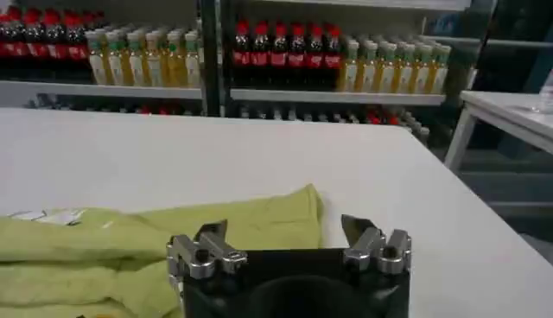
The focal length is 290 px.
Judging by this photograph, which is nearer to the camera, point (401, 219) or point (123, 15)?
point (401, 219)

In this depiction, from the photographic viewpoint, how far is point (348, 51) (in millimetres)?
1109

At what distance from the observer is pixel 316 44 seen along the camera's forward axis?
3.611 feet

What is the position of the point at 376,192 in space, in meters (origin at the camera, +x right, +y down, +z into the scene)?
(0.144, 0.041, 0.427)

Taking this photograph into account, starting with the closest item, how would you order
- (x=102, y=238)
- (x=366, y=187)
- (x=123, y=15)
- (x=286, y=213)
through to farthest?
(x=102, y=238), (x=286, y=213), (x=366, y=187), (x=123, y=15)

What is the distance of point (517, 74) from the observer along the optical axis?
1.914 m

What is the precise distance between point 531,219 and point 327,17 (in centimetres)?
134.3

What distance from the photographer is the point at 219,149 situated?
52.7cm

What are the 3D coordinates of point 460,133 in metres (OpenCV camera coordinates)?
(0.668, -0.115, 1.053)

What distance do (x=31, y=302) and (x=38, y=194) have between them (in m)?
0.195

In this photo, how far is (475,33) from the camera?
1.024 metres

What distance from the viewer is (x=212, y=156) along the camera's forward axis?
0.501 meters

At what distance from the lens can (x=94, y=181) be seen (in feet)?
1.354

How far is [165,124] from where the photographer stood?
0.622 m

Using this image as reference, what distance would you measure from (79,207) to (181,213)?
13.1cm

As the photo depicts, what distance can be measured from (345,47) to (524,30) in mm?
1504

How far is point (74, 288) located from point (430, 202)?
43.5 cm

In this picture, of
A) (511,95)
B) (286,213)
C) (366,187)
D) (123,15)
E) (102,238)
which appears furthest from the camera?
(123,15)

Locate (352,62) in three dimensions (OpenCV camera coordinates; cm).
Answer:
(28.6, -39.9, 111.9)

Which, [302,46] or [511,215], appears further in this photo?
[511,215]

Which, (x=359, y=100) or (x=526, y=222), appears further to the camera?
(x=526, y=222)

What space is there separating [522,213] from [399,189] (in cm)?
128.1

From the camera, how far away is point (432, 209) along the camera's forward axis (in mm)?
397
